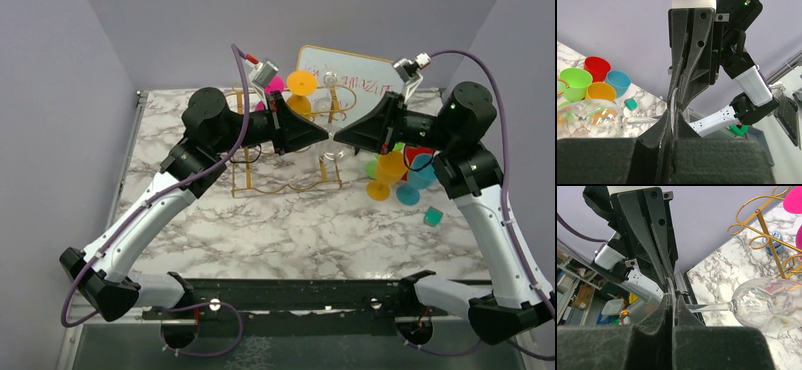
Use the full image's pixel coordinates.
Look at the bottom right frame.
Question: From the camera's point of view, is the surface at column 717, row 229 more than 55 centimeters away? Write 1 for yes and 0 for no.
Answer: 1

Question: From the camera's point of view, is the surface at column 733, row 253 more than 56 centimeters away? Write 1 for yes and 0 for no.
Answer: 1

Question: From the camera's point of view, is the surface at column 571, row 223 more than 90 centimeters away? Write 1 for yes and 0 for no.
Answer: 0

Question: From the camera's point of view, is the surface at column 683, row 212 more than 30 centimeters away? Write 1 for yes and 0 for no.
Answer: 1

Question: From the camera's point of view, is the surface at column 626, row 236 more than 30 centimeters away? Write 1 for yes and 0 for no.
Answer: 0

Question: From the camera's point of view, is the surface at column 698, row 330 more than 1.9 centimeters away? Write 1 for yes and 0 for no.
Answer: 1

